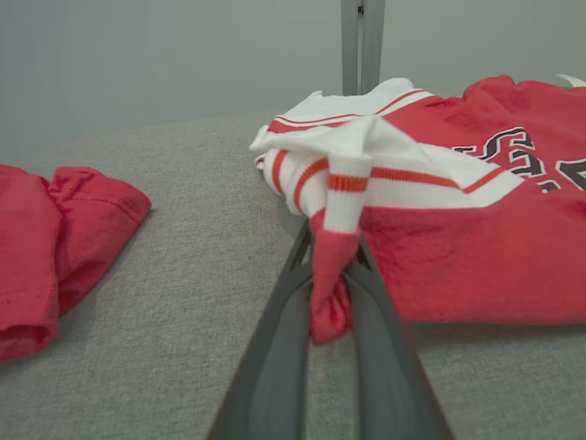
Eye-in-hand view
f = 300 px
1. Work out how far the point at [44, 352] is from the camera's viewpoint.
Close to 152 millimeters.
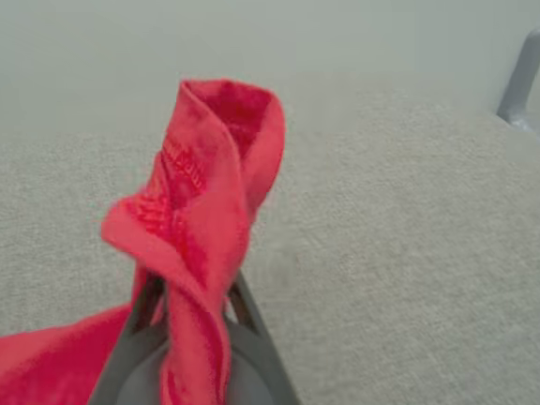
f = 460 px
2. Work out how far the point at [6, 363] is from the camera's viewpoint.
Close to 141 millimeters.
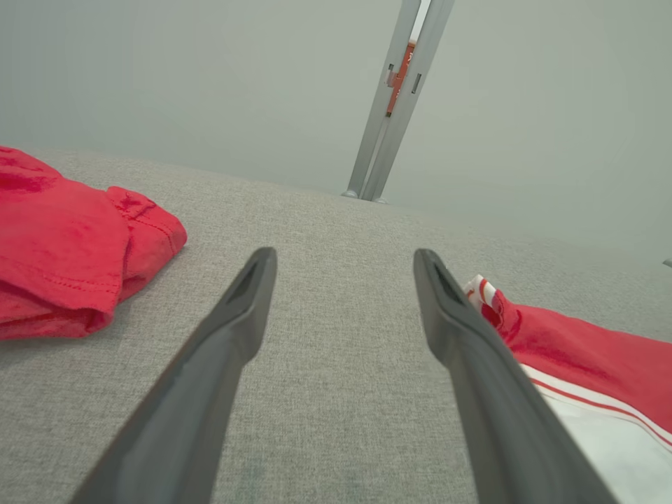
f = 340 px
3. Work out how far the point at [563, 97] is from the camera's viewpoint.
Close to 680 millimeters.
